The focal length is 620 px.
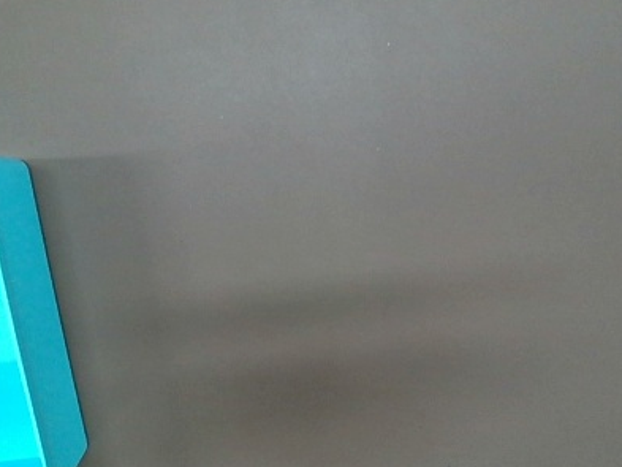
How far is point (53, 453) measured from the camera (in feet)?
1.75

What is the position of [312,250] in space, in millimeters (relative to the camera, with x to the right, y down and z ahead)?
(1, 17, 585)

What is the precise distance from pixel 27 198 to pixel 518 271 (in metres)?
0.47

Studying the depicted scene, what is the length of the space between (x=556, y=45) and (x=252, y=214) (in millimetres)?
314

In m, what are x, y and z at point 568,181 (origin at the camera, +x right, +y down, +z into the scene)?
(0.238, -0.048, 0.569)

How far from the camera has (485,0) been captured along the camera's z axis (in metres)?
0.55

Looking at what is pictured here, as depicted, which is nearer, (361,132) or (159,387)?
(361,132)

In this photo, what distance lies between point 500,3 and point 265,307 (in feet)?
1.15

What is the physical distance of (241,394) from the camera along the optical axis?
60.9 centimetres

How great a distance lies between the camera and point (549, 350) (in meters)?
0.59

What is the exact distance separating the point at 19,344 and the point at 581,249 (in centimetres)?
50.8

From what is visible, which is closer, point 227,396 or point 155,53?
point 155,53

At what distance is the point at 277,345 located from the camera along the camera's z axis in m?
0.60

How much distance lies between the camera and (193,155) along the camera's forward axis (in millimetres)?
575

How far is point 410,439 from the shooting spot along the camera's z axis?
0.61 metres

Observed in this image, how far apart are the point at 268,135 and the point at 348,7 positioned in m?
0.14

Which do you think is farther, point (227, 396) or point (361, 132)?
point (227, 396)

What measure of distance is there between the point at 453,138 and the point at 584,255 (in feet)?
0.55

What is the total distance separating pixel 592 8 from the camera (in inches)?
21.54

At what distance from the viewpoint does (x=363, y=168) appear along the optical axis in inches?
22.55

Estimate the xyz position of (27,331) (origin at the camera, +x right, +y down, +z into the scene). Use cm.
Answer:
(-24.4, 8.5, 52.2)
